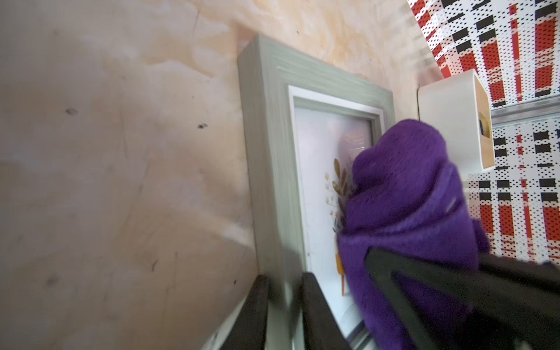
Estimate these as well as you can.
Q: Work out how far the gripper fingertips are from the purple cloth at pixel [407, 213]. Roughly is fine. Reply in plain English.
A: 8 cm, roughly.
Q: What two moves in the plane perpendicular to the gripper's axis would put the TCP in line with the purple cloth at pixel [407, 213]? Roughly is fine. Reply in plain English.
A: Go 7 cm to the right and 2 cm up.
